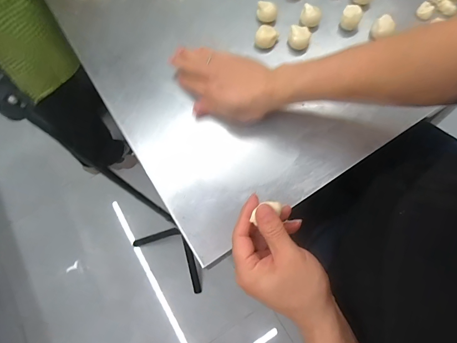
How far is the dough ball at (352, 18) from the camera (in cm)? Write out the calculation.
Opposite edges: (355, 4), (347, 32)
Actual size ≈ 4.8 cm
Size in pixels = sqrt((355 - 347)^2 + (32 - 4)^2) = 29 px
Focal length ≈ 320 px
Distance = focal length * actual size / size in pixels = 320 * 4.8 / 29 = 53.0 cm
